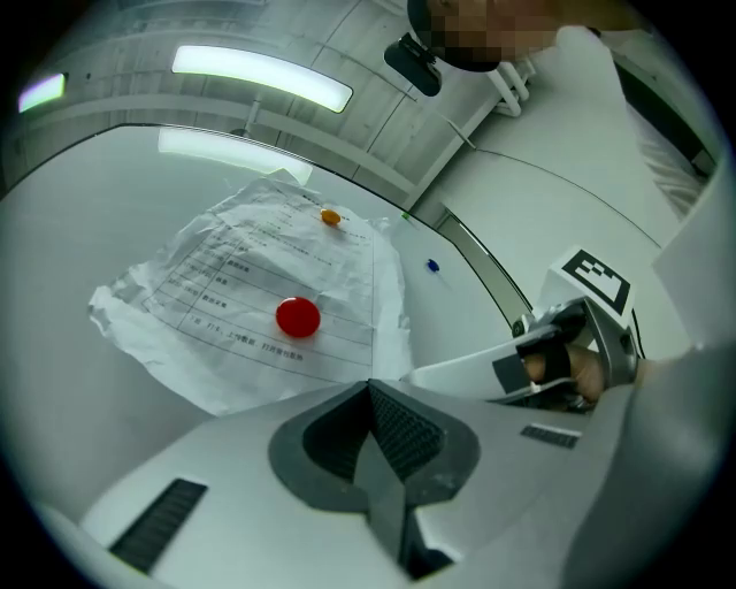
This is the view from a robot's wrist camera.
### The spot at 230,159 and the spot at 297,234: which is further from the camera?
It would be the spot at 230,159.

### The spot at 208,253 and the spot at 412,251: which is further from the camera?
It would be the spot at 412,251.

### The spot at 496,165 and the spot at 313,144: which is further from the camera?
It would be the spot at 313,144.

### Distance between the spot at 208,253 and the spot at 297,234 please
Roughly 8.4 centimetres in a straight line.

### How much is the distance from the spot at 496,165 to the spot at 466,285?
roughly 126.7 centimetres

